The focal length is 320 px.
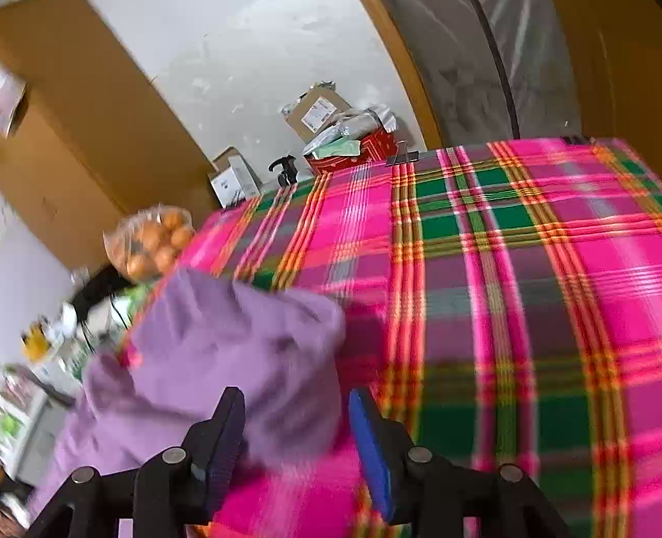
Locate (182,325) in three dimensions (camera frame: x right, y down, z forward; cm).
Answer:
(-16.0, 5.9, 31.1)

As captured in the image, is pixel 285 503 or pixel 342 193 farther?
pixel 342 193

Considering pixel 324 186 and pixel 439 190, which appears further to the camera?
pixel 324 186

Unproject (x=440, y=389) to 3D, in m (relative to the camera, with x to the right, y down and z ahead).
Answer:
(0.071, 0.074, 0.181)

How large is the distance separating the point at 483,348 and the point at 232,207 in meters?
0.534

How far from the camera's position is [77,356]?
24.89 inches

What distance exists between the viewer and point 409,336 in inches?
8.70

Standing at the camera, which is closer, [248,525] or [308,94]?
[248,525]

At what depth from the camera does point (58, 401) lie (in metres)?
0.793

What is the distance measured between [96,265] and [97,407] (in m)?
1.296

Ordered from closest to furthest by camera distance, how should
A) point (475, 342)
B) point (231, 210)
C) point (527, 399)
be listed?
point (527, 399)
point (475, 342)
point (231, 210)

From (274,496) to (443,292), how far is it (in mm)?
193

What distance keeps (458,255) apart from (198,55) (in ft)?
4.405

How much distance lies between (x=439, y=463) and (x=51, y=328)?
3.994 ft

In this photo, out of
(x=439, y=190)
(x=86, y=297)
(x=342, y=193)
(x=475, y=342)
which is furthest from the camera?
(x=86, y=297)

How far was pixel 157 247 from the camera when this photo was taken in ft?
2.606

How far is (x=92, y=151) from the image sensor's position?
831 mm

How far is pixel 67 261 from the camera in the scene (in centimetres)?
123.4

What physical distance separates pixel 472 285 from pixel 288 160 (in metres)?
1.225

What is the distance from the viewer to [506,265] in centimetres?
22.9

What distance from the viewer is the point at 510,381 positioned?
164mm

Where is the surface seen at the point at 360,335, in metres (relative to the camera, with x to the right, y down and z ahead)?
(0.023, 0.051, 0.240)

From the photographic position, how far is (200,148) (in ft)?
4.485
